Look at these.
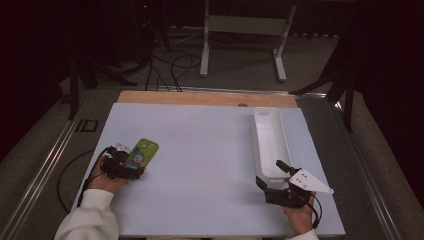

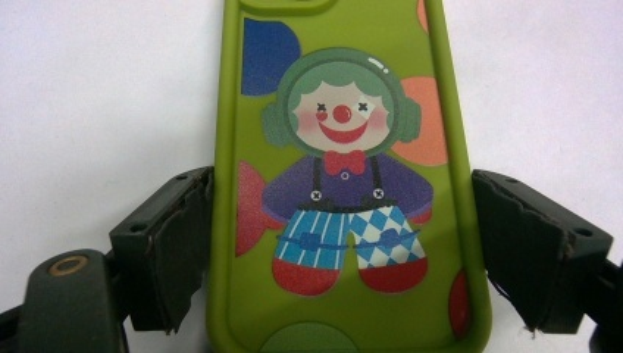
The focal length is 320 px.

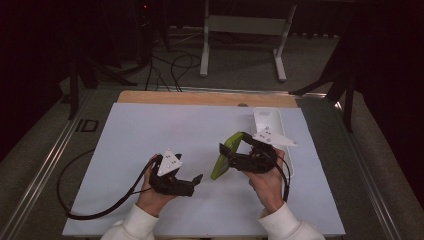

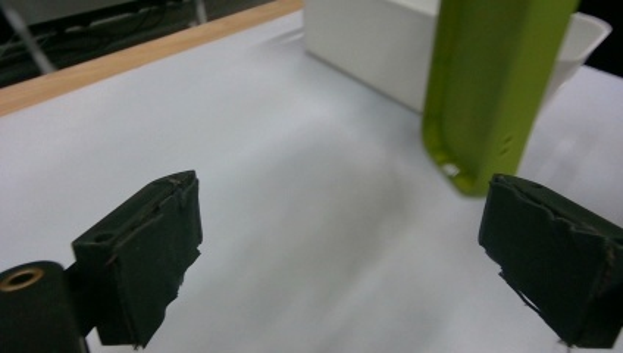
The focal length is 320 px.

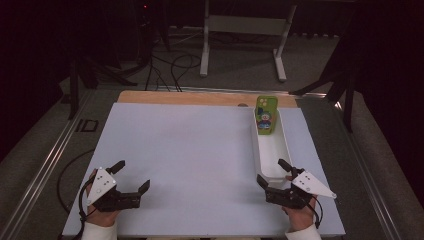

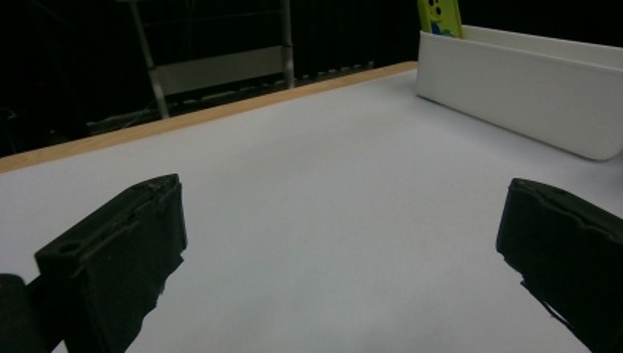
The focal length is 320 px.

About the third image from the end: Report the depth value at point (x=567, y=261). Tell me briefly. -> Estimated at 0.065m.
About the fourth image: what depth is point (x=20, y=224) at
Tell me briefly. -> Looks like 0.226m.
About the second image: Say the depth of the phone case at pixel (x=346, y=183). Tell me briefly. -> Roughly 0.086m from the viewpoint.
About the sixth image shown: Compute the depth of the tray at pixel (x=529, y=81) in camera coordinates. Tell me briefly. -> 0.357m from the camera.
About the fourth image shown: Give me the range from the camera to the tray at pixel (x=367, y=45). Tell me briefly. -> Close to 0.318m.
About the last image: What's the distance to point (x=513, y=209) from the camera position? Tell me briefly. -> It's about 0.083m away.
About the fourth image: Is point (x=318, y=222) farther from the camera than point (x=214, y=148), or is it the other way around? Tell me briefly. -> point (x=214, y=148)
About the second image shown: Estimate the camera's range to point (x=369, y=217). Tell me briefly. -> Roughly 0.084m.
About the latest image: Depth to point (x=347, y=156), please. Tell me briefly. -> Looks like 0.358m.
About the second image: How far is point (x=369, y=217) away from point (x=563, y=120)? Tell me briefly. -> About 0.082m.
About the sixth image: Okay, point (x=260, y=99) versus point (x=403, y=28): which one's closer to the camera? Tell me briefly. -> Point (x=260, y=99) is in front.
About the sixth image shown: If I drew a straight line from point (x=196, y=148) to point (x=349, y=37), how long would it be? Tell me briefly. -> roughly 2.546m
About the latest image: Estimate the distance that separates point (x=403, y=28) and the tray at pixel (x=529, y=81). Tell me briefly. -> Straight line: 1.289m.
